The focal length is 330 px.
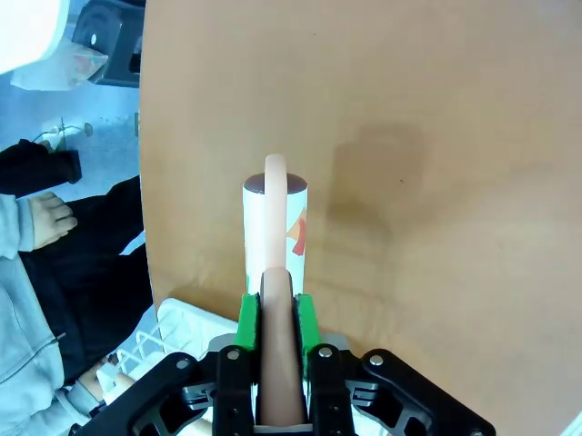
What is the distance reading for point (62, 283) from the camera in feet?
1.803

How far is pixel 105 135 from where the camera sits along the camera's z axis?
1371 millimetres

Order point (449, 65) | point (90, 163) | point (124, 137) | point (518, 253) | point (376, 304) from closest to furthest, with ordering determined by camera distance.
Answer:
point (449, 65)
point (518, 253)
point (376, 304)
point (124, 137)
point (90, 163)

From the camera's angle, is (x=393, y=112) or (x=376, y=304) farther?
(x=376, y=304)

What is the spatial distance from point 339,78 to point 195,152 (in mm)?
159

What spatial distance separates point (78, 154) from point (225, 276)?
5.330 feet

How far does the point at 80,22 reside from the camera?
745mm

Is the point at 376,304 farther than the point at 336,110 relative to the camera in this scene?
Yes

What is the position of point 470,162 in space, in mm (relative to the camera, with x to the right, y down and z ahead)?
(143, -49, 232)

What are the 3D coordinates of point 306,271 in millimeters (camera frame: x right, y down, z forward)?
(14, 47, 322)

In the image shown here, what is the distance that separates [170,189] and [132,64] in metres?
0.757

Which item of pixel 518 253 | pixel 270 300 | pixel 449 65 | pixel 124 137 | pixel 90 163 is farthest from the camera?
pixel 90 163

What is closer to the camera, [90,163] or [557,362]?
[557,362]

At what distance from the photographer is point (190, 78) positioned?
0.286 metres

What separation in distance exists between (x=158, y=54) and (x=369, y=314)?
13.39 inches

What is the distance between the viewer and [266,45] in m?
0.252

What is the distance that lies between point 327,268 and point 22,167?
170.7cm

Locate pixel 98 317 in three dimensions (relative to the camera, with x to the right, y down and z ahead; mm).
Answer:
(-421, 205, 613)

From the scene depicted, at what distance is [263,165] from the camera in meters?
0.295

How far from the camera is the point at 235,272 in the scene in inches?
13.81

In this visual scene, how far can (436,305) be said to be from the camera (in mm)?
289

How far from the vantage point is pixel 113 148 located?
1382 mm

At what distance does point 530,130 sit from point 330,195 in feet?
0.594
